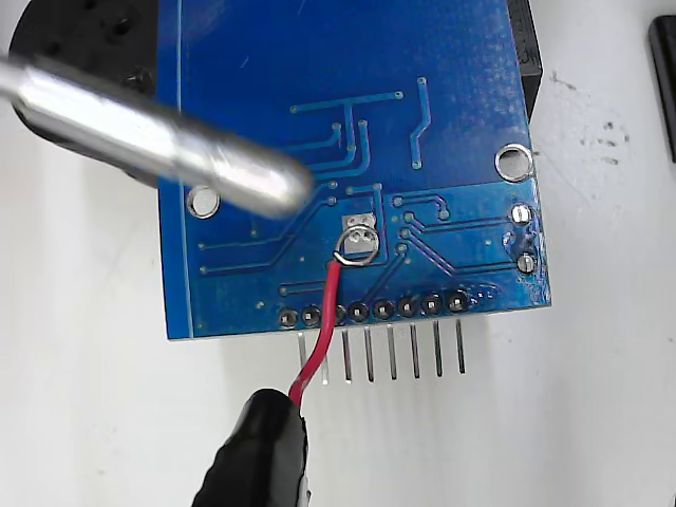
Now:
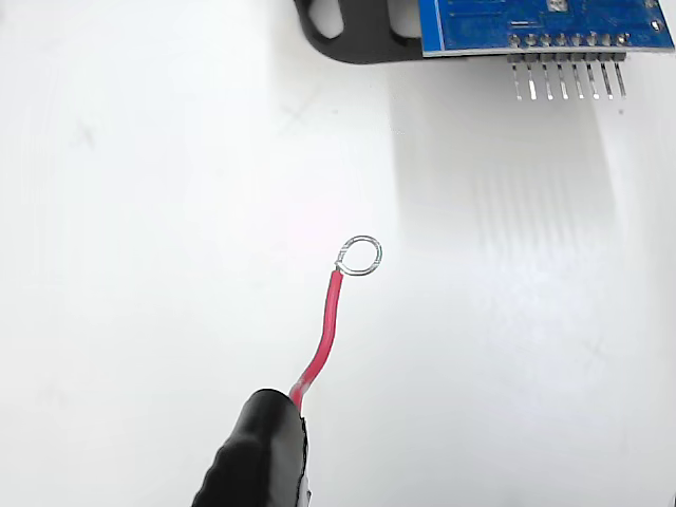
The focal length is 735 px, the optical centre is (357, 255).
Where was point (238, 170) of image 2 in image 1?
[64, 334]
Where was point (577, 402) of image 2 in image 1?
out of view
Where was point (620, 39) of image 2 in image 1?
[453, 301]
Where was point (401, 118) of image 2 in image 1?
hidden
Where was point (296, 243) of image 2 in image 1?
[128, 425]
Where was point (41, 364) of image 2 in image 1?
out of view
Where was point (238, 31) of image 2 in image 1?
[50, 142]
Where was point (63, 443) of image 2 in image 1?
out of view
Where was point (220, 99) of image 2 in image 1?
[38, 240]
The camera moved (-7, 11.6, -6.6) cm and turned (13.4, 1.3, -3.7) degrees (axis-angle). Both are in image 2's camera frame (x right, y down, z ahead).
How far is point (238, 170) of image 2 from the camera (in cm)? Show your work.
Same point in image 1: (64, 334)
Lens distortion: too large to triangulate
Estimated depth ≈ 30.5 cm
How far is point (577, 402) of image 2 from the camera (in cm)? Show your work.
Same point in image 1: out of view, so can't triangulate
Estimated depth ≈ 25.6 cm
